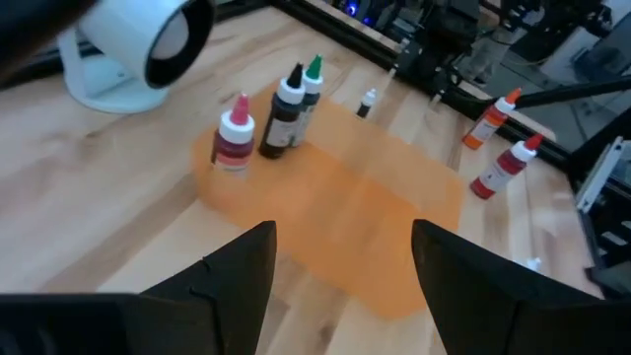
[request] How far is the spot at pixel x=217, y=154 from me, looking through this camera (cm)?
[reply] about 27.1 cm
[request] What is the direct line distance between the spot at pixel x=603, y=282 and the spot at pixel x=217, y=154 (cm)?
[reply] about 54.2 cm
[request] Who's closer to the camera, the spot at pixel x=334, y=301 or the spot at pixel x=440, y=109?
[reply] the spot at pixel x=334, y=301
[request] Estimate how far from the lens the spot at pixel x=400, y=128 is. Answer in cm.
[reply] about 54.3 cm
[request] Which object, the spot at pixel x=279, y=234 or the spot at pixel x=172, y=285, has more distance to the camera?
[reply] the spot at pixel x=279, y=234
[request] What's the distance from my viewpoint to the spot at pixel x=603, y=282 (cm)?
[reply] about 44.3 cm
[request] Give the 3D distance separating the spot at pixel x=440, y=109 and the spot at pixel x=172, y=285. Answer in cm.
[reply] about 67.2 cm
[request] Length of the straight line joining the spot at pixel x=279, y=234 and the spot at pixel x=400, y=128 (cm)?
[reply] about 33.7 cm
